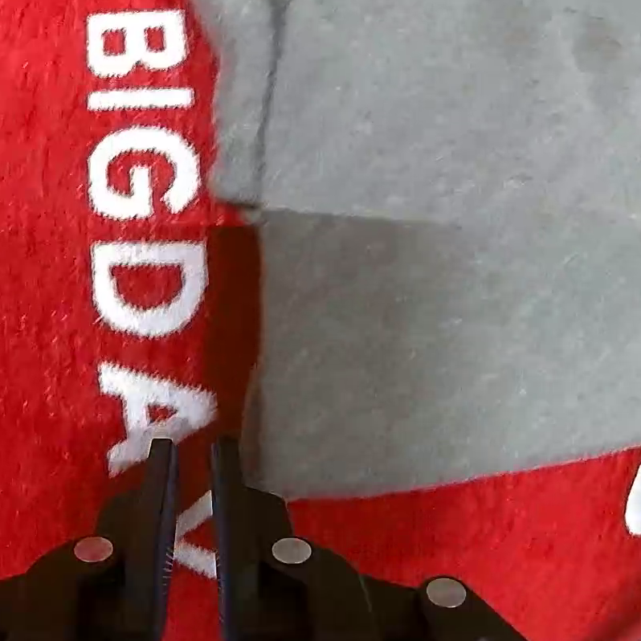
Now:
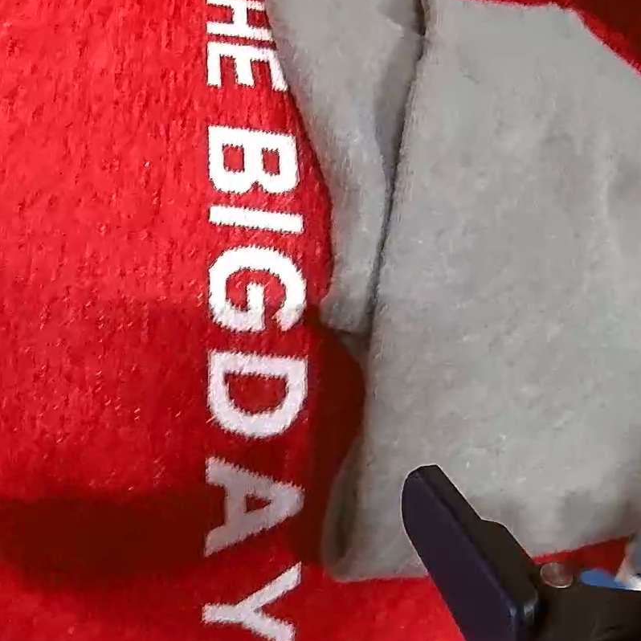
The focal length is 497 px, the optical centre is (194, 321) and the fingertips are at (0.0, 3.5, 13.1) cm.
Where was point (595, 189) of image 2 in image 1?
[553, 41]
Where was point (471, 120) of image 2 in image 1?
out of view
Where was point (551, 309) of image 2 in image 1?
[504, 169]
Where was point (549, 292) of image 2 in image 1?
[500, 150]
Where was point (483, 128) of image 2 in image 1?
out of view
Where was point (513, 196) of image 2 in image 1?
[440, 46]
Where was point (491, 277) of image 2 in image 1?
[419, 132]
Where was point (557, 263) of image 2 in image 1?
[508, 118]
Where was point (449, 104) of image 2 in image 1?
out of view
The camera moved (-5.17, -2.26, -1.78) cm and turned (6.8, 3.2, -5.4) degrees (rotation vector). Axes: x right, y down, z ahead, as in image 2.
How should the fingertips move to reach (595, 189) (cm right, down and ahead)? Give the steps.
Match in image 1: (553, 41)
Lens distortion: too large to triangulate
Estimated depth ≈ 20.3 cm
Right of the camera ≈ 22.5 cm
Down from the camera ≈ -7.4 cm
Offset = (right, down, depth) - fingertips = (22.5, -7.4, 20.3) - (0.0, 3.5, 13.1) = (22.5, -10.9, 7.2) cm
Would closing now pinch that exact spot? no
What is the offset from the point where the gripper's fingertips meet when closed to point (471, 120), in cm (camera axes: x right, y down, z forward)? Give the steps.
Match in image 1: out of view, so can't triangulate
Estimated depth ≈ 20.2 cm
Right of the camera ≈ 13.7 cm
Down from the camera ≈ -9.9 cm
Offset = (right, down, depth) - fingertips = (13.7, -9.9, 20.2) - (0.0, 3.5, 13.1) = (13.7, -13.4, 7.1) cm
Would closing now pinch that exact spot? no
